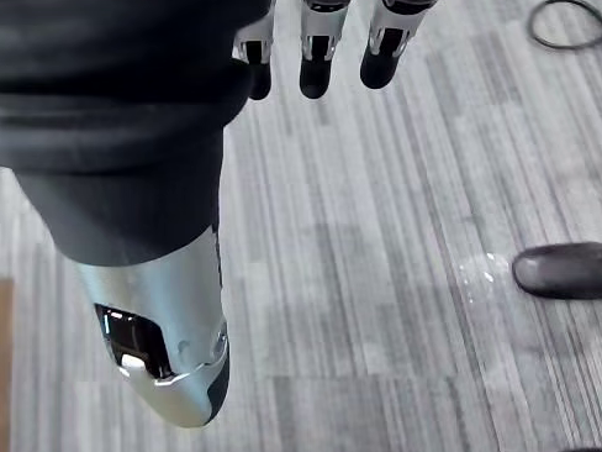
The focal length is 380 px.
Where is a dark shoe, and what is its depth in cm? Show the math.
Location: (577, 269)
Edge pixels: (567, 243), (567, 298)
Apparent size = 298 - 243 = 55 px
Physical size: about 6.9 cm
Distance = focal length * physical size / apparent size = 380 * 6.9 / 55 = 47.7 cm
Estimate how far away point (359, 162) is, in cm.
63.8
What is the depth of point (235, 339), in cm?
68.8
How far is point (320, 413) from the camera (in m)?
0.589
